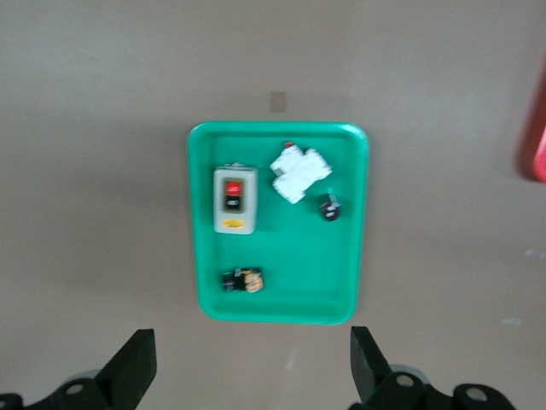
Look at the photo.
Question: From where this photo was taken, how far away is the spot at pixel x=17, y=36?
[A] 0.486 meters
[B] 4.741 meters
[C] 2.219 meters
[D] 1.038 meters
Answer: A

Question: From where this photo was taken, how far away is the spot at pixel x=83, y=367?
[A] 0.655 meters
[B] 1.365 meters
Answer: A

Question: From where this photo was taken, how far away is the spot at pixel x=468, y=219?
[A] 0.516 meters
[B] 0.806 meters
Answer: A

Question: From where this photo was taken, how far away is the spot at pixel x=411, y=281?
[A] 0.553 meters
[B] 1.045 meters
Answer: A

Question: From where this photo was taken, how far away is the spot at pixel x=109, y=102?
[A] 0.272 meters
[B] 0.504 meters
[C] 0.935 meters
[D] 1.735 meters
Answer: B

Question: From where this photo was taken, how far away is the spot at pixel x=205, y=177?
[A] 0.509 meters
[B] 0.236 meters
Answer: A

